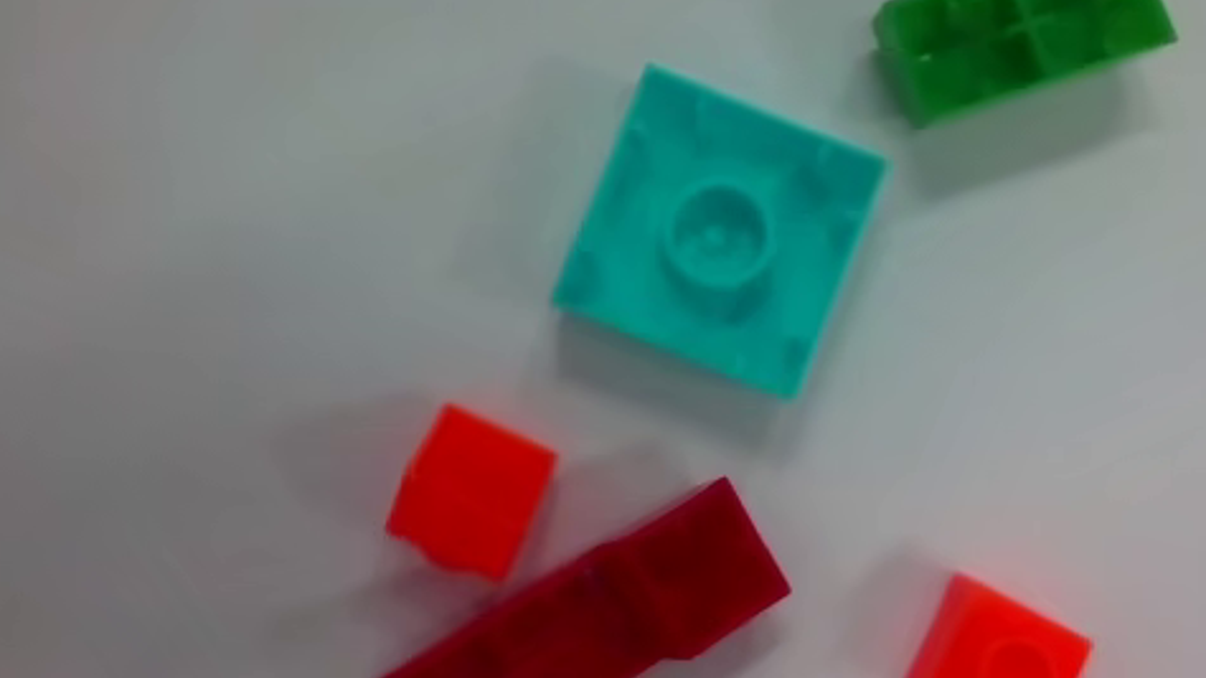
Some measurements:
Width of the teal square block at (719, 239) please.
32 mm.

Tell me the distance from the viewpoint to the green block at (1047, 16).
190 mm.

